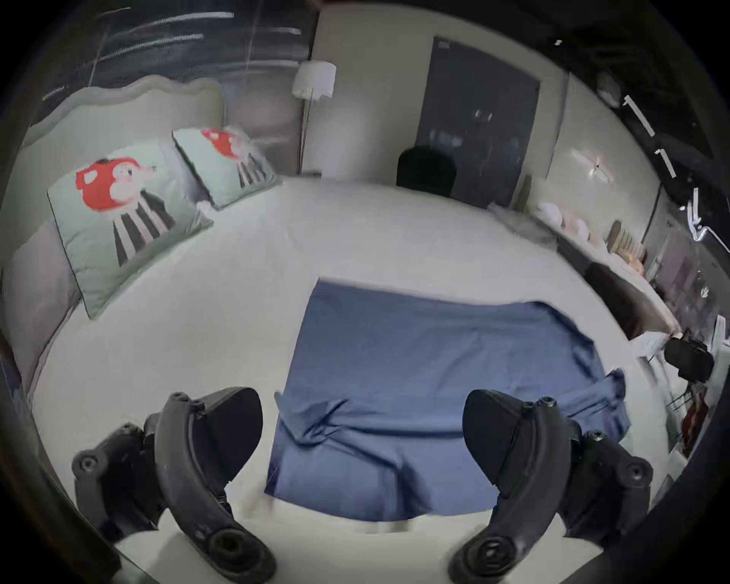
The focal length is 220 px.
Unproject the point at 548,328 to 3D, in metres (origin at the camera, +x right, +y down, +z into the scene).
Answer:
(0.361, 0.073, 0.325)

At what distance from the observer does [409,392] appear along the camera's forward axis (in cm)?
22.7

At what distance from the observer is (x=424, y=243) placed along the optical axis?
546 mm

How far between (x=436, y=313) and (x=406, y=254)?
7.40 inches

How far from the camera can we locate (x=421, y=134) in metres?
2.004

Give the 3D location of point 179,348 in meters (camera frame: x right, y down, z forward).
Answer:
(-0.253, 0.078, 0.215)

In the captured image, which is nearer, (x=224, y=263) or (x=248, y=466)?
(x=248, y=466)

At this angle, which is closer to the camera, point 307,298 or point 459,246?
point 307,298

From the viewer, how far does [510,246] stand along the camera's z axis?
68.4 cm

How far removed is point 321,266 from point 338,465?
1.063ft

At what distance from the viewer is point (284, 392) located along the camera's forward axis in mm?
208

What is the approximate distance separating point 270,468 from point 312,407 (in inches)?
3.11

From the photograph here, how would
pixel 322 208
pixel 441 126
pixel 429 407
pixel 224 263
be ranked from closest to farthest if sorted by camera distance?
pixel 429 407 < pixel 224 263 < pixel 322 208 < pixel 441 126

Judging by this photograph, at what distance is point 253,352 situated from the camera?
23.9 cm

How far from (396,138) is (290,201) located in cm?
206.7

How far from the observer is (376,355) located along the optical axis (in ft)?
0.858

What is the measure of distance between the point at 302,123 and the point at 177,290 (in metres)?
2.552

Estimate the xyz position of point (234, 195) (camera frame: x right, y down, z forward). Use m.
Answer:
(-0.473, -0.345, 0.637)

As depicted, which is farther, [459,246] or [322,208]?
[322,208]

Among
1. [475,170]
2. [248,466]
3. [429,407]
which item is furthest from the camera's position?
[475,170]

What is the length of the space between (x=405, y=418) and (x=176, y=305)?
38.0cm

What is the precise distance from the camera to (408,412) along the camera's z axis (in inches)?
8.17

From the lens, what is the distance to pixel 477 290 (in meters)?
0.410
